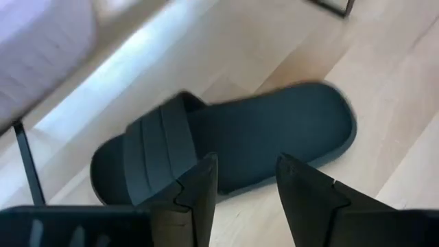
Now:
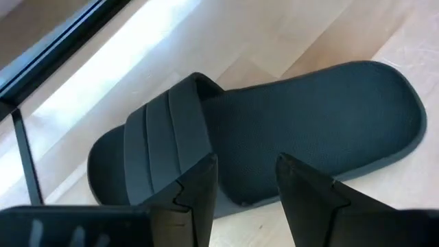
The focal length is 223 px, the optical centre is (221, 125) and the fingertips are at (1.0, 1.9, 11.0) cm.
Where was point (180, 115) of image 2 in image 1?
[171, 125]
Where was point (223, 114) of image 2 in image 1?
[205, 123]
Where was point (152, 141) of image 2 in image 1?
[148, 147]
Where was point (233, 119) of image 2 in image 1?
[213, 127]
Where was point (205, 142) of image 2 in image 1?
[191, 147]
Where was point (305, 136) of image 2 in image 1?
[271, 140]
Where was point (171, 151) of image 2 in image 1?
[164, 155]
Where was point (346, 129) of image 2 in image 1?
[301, 133]
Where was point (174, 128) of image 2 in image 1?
[166, 135]
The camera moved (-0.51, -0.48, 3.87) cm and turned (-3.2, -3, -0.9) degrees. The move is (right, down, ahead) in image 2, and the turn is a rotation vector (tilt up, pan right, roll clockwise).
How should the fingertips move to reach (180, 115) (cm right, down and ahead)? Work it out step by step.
Match in image 1: (171, 125)
Lens distortion: small
With the camera's turn undone = (171, 125) rotated by (3.2, 3, 0.9) degrees = (183, 112)
Parallax in x = 183 − 180 = 3 px, too small to triangulate
Depth by eye ≈ 13.1 cm
Right of the camera = (x − centre x) × depth / focal length = (180 − 221) × 13.1 / 223 = -2.4 cm
Down from the camera = (y − centre y) × depth / focal length = (115 − 125) × 13.1 / 223 = -0.6 cm
Offset = (right, down, depth) − fingertips = (-2.4, -0.6, 13.1) − (1.0, 1.9, 11.0) = (-3.4, -2.5, 2.1) cm
If I closed now, would that point be between the fingertips? no
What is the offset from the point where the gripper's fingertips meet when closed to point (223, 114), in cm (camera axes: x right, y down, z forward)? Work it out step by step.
Match in image 1: (205, 123)
Lens distortion: small
With the camera's turn undone = (205, 123) rotated by (3.2, 3, 0.9) degrees = (217, 110)
Parallax in x = 217 − 223 = -6 px, too small to triangulate
Depth by eye ≈ 15.3 cm
Right of the camera = (x − centre x) × depth / focal length = (223 − 221) × 15.3 / 223 = 0.1 cm
Down from the camera = (y − centre y) × depth / focal length = (114 − 125) × 15.3 / 223 = -0.8 cm
Offset = (right, down, depth) − fingertips = (0.1, -0.8, 15.3) − (1.0, 1.9, 11.0) = (-0.9, -2.7, 4.3) cm
If I closed now, would that point be between the fingertips? no
